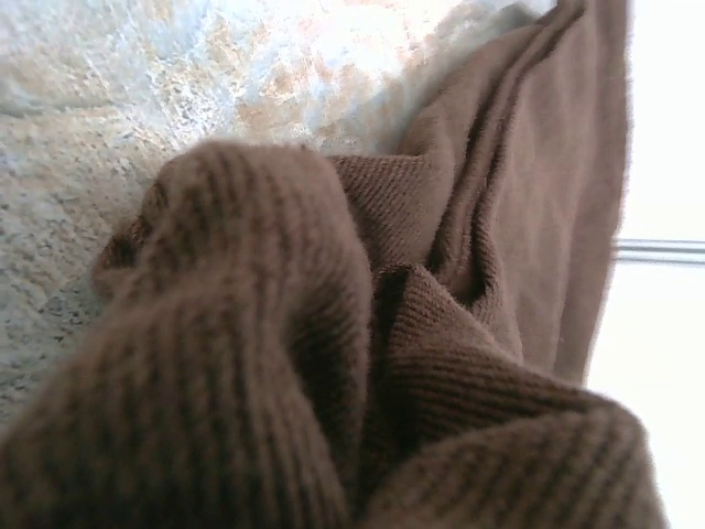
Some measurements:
[request] Depth reading at the surface at column 190, row 24?
Options: 0.022 m | 0.121 m | 0.038 m | 0.068 m
[reply] 0.068 m
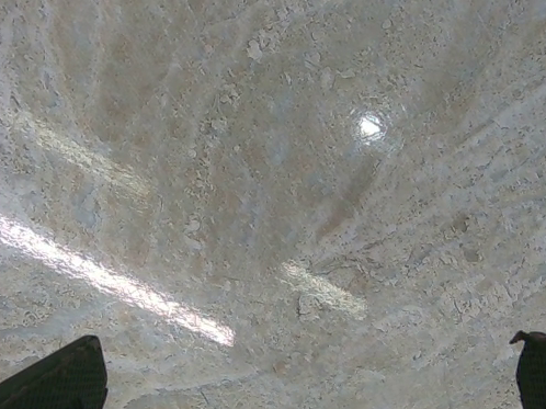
[request] Depth reading at the surface at column 465, row 349?
Options: 0.676 m | 0.328 m | 0.159 m | 0.077 m
[reply] 0.159 m
